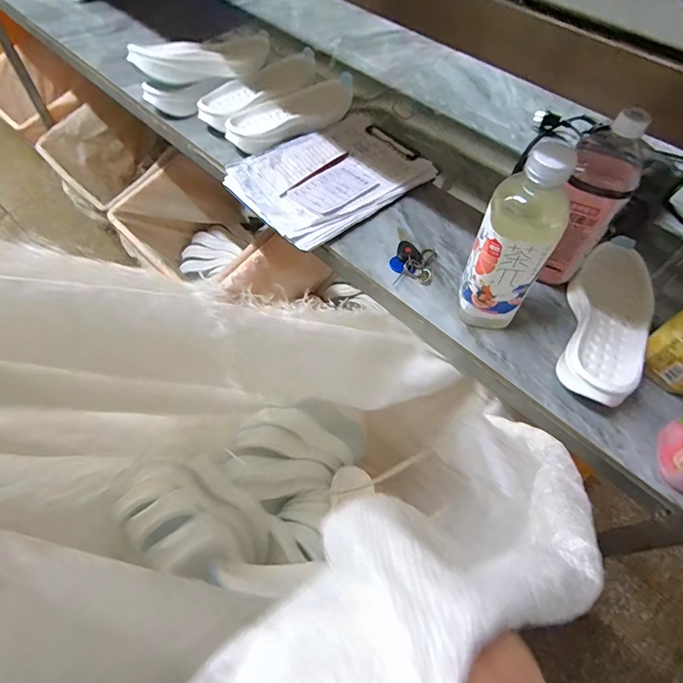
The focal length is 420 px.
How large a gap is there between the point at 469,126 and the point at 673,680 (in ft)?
5.204

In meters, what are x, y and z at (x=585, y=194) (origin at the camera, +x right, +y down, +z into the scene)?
(0.278, -0.168, 0.476)

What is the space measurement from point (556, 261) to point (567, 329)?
0.303 feet

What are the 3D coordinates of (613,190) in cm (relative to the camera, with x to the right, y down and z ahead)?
(30.3, -16.8, 46.5)

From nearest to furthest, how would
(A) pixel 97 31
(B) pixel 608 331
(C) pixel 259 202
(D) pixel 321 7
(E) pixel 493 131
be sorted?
1. (B) pixel 608 331
2. (C) pixel 259 202
3. (E) pixel 493 131
4. (A) pixel 97 31
5. (D) pixel 321 7

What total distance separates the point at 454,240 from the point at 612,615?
1272 millimetres

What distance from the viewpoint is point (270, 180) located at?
2.271 ft

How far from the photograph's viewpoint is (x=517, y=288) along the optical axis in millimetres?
481

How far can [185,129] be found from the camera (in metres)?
0.790

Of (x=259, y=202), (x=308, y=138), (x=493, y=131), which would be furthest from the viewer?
(x=493, y=131)

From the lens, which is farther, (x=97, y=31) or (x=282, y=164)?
(x=97, y=31)

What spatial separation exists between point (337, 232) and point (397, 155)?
221 mm

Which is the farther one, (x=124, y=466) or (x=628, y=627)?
(x=628, y=627)

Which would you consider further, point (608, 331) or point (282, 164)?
point (282, 164)

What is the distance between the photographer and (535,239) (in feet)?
1.381

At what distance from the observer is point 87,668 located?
17.5cm

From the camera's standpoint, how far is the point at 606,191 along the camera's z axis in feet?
1.539

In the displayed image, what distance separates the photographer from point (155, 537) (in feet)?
1.534

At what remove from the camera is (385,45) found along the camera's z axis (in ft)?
3.148

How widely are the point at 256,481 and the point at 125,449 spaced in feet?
0.943

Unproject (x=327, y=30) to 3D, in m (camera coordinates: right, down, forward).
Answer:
(-0.036, -0.772, 1.039)

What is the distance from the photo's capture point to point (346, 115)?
79.0 centimetres

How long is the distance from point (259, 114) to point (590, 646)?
159.8 centimetres
